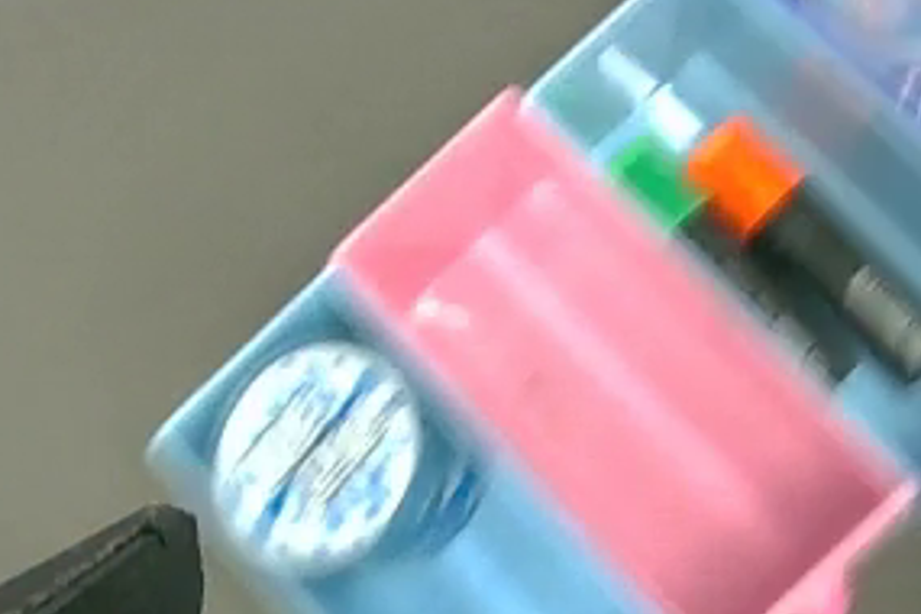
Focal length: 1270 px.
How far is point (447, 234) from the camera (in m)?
0.424
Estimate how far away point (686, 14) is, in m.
0.413
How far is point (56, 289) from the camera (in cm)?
46.6
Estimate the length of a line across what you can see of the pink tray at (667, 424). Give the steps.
Real size ≈ 18.0 cm
Edges: (425, 169), (845, 611)
Size in pixels = sqrt((845 - 425)^2 + (611 - 169)^2) = 610 px
